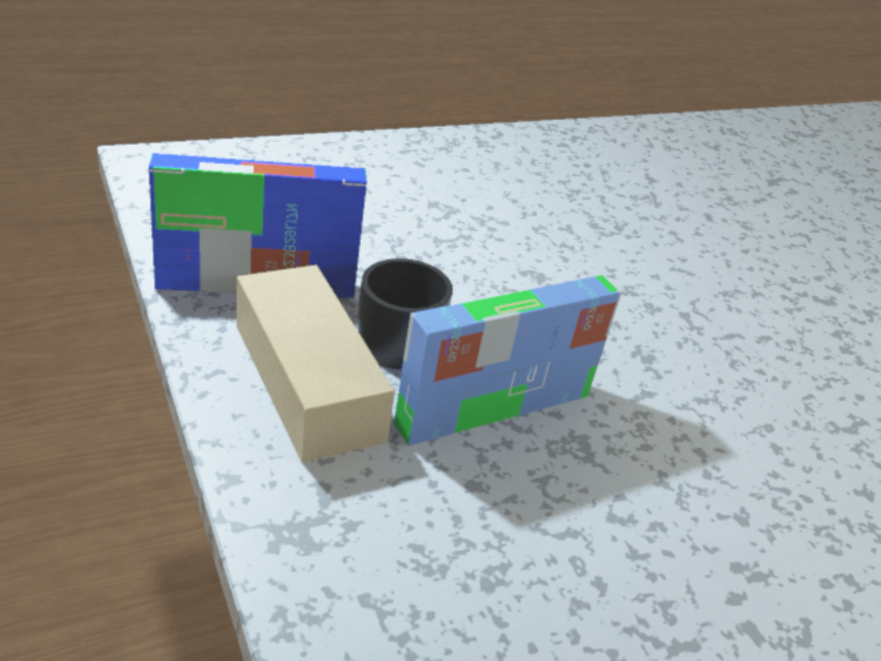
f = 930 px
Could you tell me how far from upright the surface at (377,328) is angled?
2 degrees
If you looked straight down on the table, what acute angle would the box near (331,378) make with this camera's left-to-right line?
64 degrees
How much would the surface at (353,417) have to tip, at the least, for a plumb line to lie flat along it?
0 degrees
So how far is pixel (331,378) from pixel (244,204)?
18 cm
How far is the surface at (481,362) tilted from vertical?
0 degrees
